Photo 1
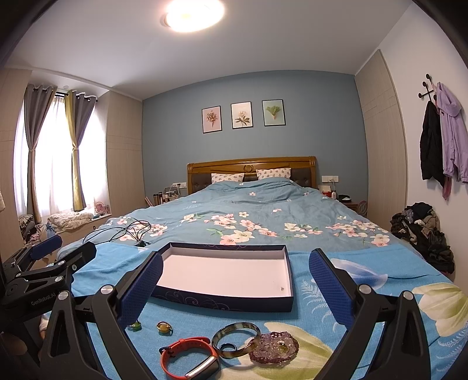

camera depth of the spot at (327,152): 2.17 m
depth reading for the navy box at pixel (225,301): 0.24 m
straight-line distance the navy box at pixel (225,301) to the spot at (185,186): 2.59 m
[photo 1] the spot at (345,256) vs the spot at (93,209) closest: the spot at (345,256)
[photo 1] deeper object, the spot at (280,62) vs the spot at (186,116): the spot at (186,116)
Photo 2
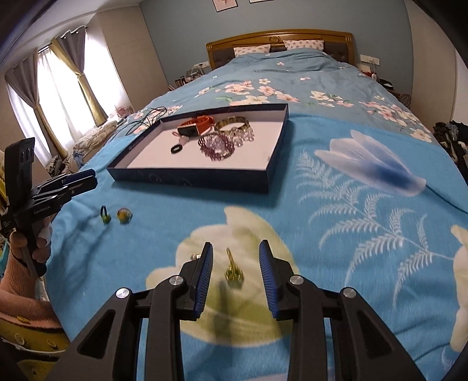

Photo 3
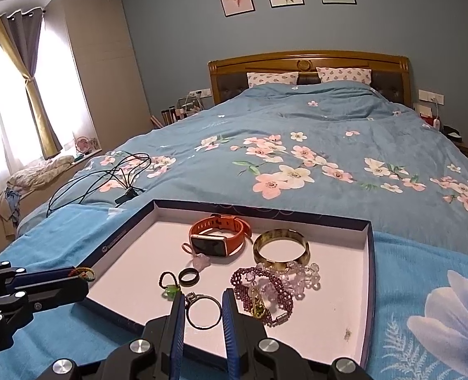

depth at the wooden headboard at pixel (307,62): 1.88 m
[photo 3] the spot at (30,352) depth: 0.16 m
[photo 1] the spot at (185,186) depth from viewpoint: 2.69 m
